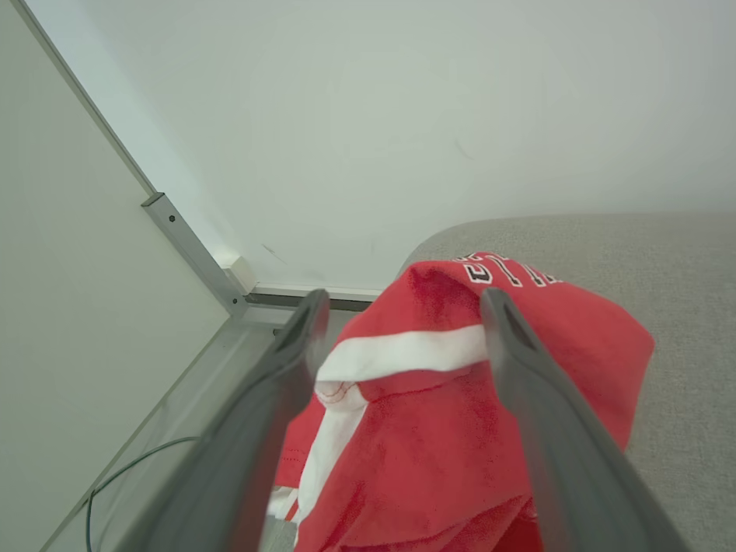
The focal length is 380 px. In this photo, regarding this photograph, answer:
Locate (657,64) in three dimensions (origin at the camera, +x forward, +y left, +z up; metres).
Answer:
(0.388, -0.320, 0.236)

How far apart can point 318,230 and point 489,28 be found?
1.393 ft

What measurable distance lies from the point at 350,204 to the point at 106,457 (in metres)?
0.59

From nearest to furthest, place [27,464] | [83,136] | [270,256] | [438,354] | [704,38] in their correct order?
1. [438,354]
2. [704,38]
3. [27,464]
4. [83,136]
5. [270,256]

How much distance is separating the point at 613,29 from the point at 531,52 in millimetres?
87

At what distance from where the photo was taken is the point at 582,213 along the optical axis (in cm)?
50.9

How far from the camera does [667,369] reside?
23.0cm

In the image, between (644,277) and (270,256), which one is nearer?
(644,277)

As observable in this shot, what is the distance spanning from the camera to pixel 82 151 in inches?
24.98

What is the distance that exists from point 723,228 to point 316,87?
0.53 metres

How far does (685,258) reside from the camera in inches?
12.11

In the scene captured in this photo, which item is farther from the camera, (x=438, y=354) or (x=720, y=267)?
(x=720, y=267)

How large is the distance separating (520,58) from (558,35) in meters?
0.05

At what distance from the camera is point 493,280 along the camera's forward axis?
5.10 inches

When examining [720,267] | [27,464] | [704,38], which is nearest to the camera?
[720,267]

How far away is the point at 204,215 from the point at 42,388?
1.371 feet

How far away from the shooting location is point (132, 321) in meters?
0.69

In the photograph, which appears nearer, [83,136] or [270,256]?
[83,136]

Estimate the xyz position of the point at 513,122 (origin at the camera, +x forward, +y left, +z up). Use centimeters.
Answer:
(48.4, -19.1, 20.1)

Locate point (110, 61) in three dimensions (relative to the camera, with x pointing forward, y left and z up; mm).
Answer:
(681, 442, 371)

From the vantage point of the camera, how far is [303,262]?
79.5 centimetres

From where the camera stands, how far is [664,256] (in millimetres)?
318

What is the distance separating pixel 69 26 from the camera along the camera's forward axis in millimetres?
647
